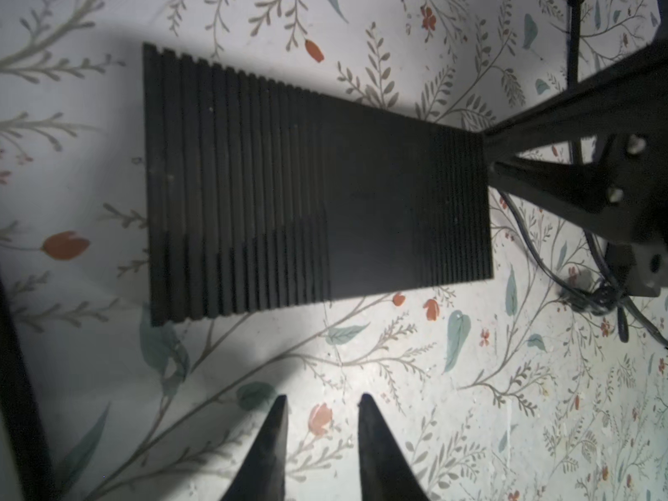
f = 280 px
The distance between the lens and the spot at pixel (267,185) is 8.4cm.
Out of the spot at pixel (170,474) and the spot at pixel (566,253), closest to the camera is the spot at pixel (170,474).
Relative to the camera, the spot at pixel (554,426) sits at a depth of 21.4cm.
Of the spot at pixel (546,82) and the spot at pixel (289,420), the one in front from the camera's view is the spot at pixel (289,420).
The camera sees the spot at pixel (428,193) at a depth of 12.0cm.
